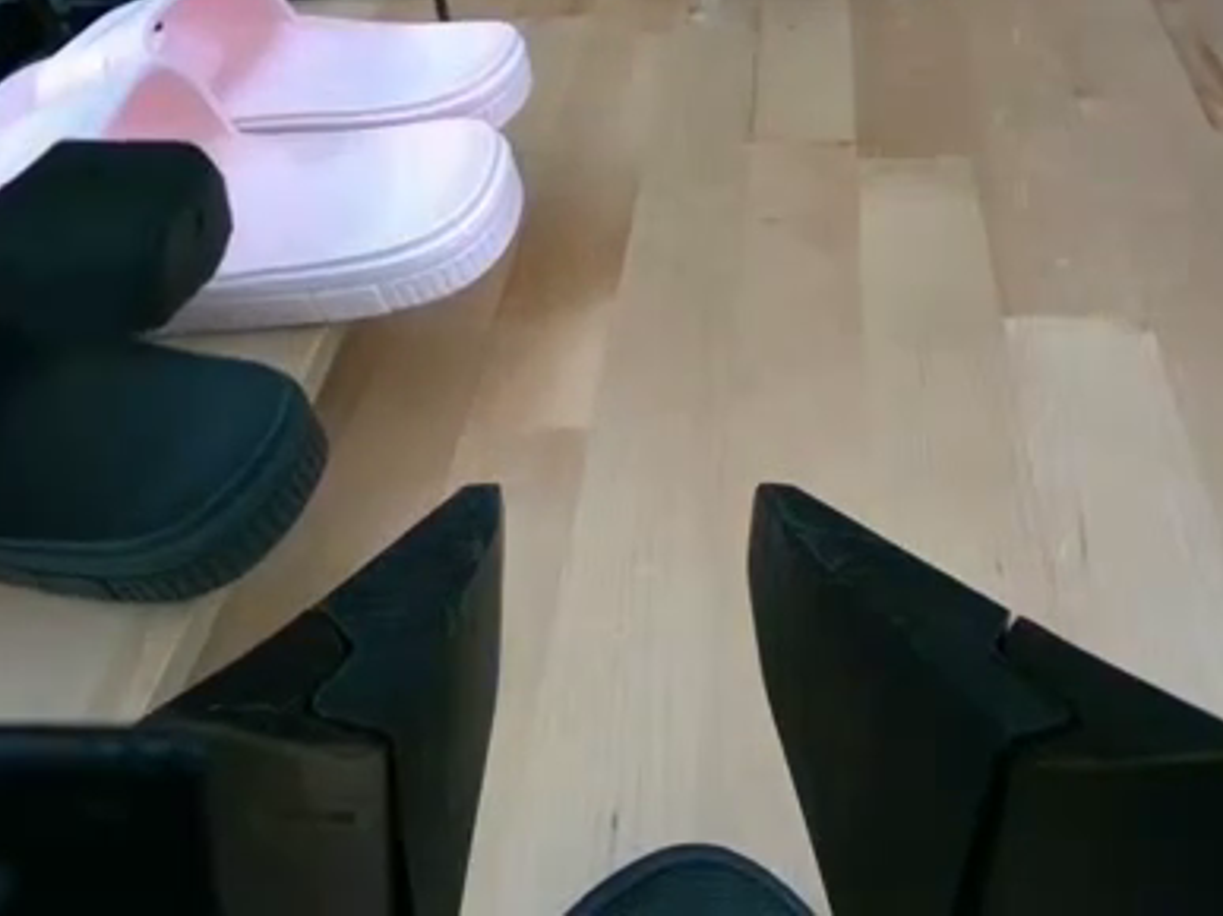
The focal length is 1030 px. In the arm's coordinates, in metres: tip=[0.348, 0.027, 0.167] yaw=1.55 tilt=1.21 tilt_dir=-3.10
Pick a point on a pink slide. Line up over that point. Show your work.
Pink slide: at (301, 74)
Spot straight below the gripper: below the picture
Gap right in the picture ≈ -0.133 m
Gap up in the picture ≈ 0.350 m
Picture right, in the arm's axes = (cos(yaw), sin(yaw)) = (cos(1.55), sin(1.55)) = (0.021, 1.000)
Picture up, in the arm's axes = (-sin(yaw), cos(yaw)) = (-1.000, 0.021)
Move = gap right × picture right + gap up × picture up = -0.133 × (0.021, 1.000) + 0.350 × (-1.000, 0.021) = (-0.353, -0.126) m
New position = tip + move = (0.348, 0.027) + (-0.353, -0.126) = (-0.005, -0.099) m
Distance to move = √((-0.353)² + (-0.126)²) = 0.375 m
Already lined up (within 0.02 m)? 0.375 ≥ 0.02, so no
